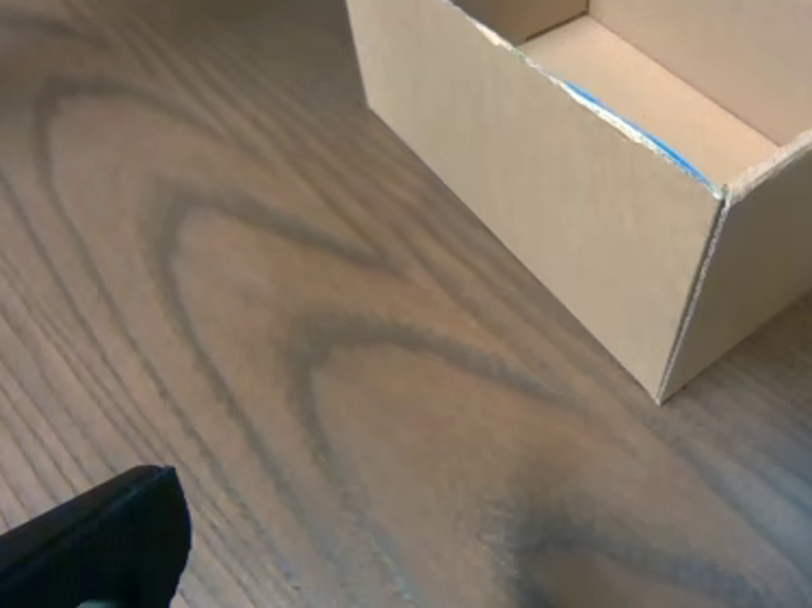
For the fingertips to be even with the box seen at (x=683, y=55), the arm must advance 0.27m.
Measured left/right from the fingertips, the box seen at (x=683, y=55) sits 0.08m right.
